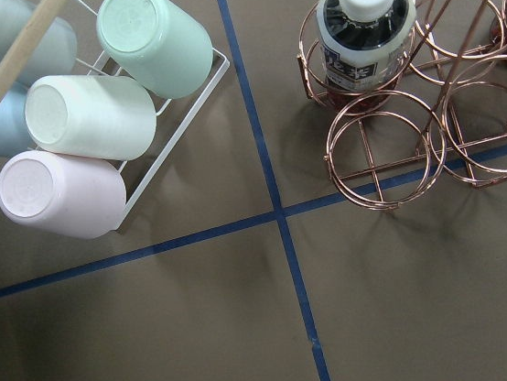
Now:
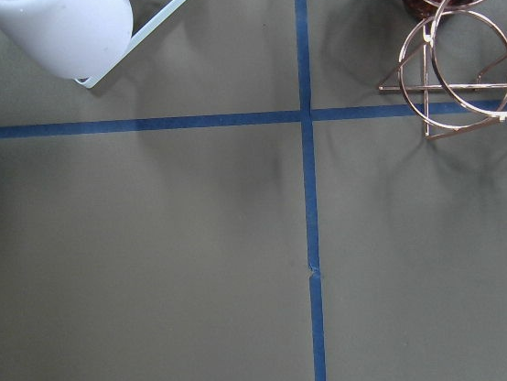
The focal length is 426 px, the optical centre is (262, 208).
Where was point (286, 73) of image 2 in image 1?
[257, 184]
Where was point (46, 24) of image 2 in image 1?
[58, 221]
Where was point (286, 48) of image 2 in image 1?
[253, 165]
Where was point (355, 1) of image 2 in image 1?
[299, 115]
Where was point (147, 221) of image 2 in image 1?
[174, 323]
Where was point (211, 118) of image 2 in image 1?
[207, 232]
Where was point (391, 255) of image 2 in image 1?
[378, 316]
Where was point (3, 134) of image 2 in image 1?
[63, 276]
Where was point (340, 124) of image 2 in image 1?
[309, 214]
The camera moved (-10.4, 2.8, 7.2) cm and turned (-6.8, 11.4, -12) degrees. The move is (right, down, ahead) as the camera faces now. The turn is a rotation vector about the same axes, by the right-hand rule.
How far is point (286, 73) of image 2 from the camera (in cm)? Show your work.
Match in image 1: (257, 184)
Lens distortion: small
Without the rotation = (257, 184) rotated by (6.8, -11.4, 12) degrees = (182, 122)
Disparity in x = 182 - 286 = -104 px
Pixels from centre = 182 - 262 = -80 px
Depth = (focal length * move right - pixels from centre * move ahead) / disparity = (426 * (-10.4) - (-80) * 7.2) / (-104) = (-4430.4 - (-576)) / (-104) = -3854.4 / (-104) = 37.1 cm
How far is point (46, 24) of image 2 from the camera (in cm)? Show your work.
Match in image 1: (58, 221)
Lens distortion: small
Without the rotation = (58, 221) rotated by (6.8, -11.4, 12) degrees = (-53, 110)
Disparity in x = -53 - 46 = -99 px
Pixels from centre = -53 - 262 = -315 px
Depth = (focal length * move right - pixels from centre * move ahead) / disparity = (426 * (-10.4) - (-315) * 7.2) / (-99) = (-4430.4 - (-2268)) / (-99) = -2162.4 / (-99) = 21.8 cm
